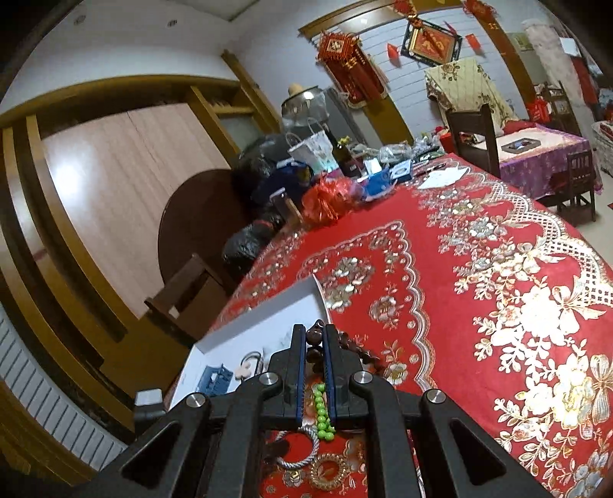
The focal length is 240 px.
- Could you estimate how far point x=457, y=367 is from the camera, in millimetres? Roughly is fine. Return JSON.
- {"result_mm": 188}
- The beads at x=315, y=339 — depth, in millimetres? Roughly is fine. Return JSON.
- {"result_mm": 117}
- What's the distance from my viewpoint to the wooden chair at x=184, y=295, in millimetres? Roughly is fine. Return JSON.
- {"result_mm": 1007}
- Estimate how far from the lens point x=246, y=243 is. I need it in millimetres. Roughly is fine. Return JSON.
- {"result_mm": 1091}
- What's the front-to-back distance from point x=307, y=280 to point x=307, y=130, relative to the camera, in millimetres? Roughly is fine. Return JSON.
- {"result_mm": 1331}
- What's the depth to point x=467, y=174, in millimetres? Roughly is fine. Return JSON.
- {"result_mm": 514}
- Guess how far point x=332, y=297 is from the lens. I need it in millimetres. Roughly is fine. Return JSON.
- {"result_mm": 427}
